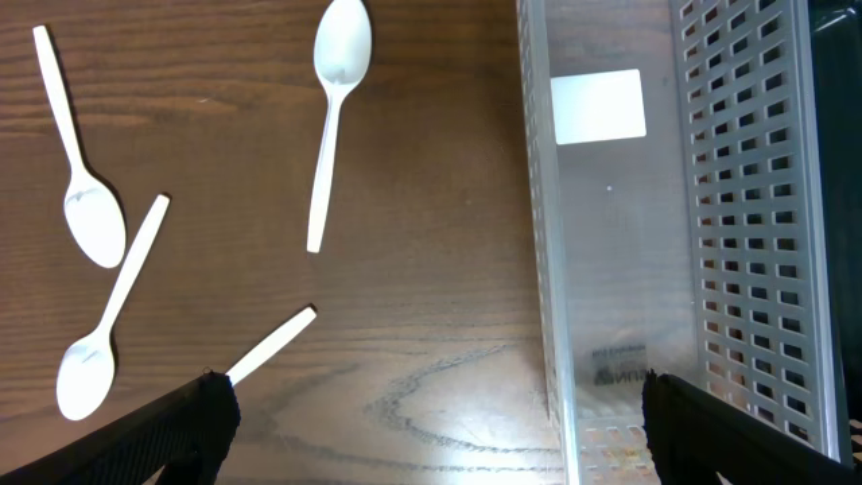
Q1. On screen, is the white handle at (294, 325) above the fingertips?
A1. Yes.

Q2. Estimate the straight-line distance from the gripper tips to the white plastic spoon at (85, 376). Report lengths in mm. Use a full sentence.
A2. Right now, the white plastic spoon at (85, 376) is 319 millimeters from the gripper tips.

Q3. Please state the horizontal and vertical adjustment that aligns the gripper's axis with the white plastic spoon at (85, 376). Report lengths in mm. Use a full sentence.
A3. Aligning the claw with the white plastic spoon at (85, 376) in the end effector's frame takes 240 millimeters to the left and 141 millimeters down.

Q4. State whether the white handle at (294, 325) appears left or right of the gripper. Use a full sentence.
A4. Measured against the claw, the white handle at (294, 325) lies left.

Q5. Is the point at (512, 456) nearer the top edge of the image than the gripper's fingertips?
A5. No.

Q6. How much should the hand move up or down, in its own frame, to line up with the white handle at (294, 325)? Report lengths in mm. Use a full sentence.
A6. The up/down move of the end effector in its own frame that lines it up with the white handle at (294, 325) is 108 millimeters down.

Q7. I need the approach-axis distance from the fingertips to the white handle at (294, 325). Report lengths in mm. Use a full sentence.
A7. The axial distance from the jaws to the white handle at (294, 325) is 171 millimeters.

